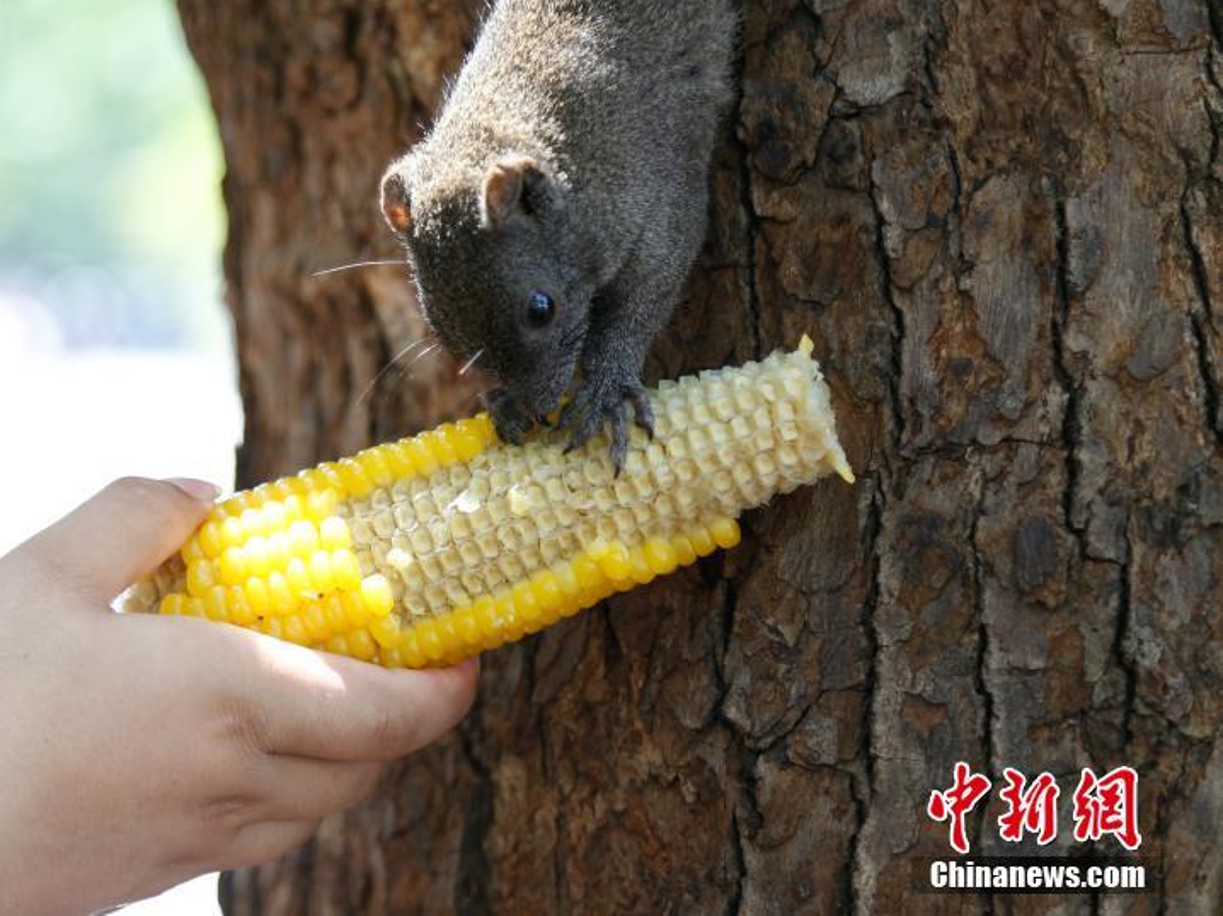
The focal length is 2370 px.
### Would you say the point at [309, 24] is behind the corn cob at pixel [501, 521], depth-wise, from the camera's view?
yes

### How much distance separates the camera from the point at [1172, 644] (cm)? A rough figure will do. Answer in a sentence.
Measured from the camera, the point at [1172, 644] is 49 centimetres away.

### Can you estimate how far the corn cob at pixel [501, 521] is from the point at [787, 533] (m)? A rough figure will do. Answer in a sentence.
A straight line from the point at [787, 533] to the corn cob at pixel [501, 521] would be 0.06 metres long.

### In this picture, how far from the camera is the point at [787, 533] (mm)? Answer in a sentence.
From the viewpoint of this photo, the point at [787, 533] is 518 millimetres away.

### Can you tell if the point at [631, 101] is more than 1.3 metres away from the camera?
no

